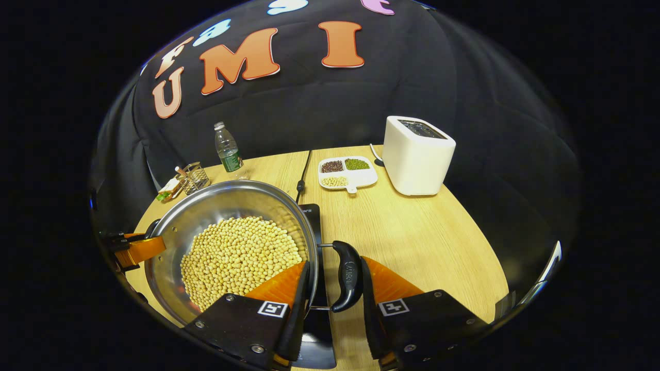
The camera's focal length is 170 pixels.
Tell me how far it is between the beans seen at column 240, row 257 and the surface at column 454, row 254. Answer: Approximately 37.8 cm
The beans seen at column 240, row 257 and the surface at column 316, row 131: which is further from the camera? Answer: The surface at column 316, row 131
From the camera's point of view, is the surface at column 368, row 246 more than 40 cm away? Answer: No
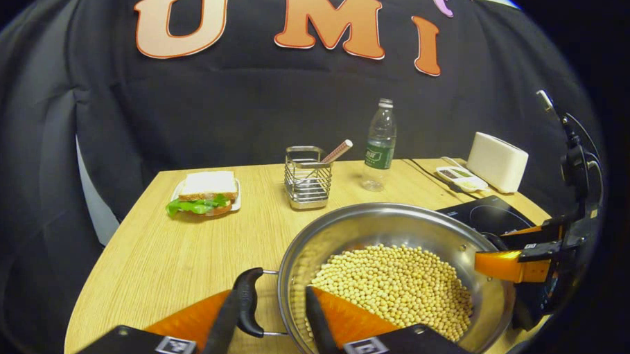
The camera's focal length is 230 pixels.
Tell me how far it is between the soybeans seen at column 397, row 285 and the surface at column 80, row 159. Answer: Approximately 83.9 cm
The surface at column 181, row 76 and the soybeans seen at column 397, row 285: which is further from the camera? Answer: The surface at column 181, row 76
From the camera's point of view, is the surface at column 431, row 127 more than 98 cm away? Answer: No
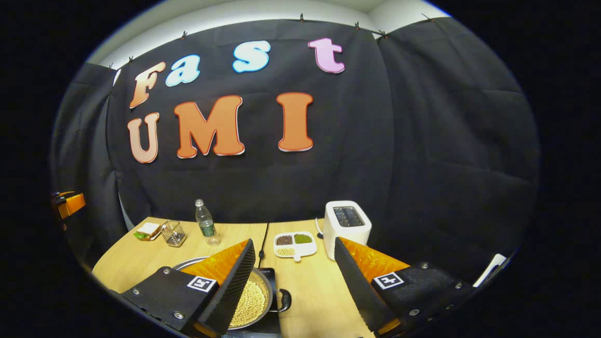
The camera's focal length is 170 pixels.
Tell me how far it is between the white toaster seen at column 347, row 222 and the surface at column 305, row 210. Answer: Approximately 45.1 cm
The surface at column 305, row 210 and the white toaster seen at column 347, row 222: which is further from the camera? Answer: The surface at column 305, row 210
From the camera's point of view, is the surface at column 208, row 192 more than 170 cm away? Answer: No
